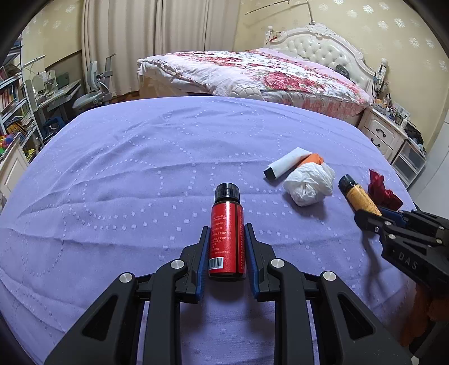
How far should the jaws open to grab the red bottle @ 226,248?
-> 21 millimeters
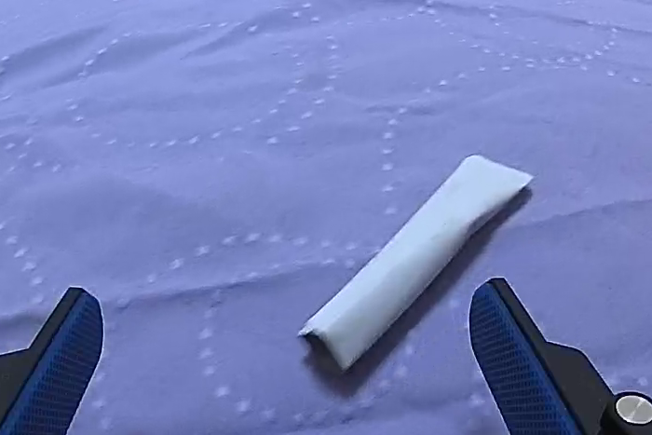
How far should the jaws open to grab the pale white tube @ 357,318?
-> 16 millimeters
